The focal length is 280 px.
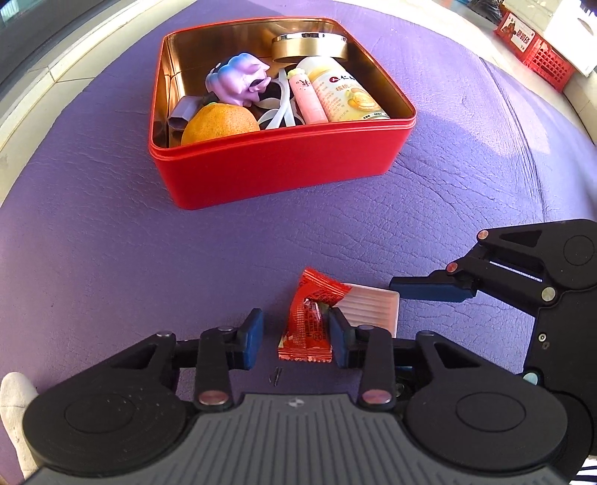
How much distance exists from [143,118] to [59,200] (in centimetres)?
10.9

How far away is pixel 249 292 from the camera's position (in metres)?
0.170

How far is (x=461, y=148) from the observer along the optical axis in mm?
244

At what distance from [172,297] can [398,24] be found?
56.6 cm

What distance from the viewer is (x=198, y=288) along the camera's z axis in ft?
0.550

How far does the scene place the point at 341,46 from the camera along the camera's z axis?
0.640 ft

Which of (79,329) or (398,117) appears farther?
(398,117)

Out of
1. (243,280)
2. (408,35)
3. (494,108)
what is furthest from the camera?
(408,35)

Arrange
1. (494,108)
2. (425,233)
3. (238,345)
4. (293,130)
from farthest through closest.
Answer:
1. (494,108)
2. (425,233)
3. (293,130)
4. (238,345)

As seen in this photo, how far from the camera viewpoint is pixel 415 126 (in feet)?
0.805

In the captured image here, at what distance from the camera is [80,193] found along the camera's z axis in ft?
0.601

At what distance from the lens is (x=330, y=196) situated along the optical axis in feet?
0.660

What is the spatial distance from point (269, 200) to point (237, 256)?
46 mm

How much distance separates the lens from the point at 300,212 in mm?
193

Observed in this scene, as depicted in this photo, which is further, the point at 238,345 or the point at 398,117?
the point at 398,117

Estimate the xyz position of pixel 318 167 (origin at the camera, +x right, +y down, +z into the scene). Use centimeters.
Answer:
(1.6, -5.6, 18.2)

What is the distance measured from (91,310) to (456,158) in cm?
33.8

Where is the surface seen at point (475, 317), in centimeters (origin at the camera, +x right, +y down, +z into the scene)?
(13.8, 5.0, 17.9)

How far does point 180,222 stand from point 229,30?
0.196m

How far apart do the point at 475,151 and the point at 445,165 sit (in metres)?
0.065

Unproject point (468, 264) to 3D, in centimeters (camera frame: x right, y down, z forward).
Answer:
(8.9, 0.6, 12.5)

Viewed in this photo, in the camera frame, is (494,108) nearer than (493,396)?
No

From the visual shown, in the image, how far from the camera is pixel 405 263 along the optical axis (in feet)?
0.615
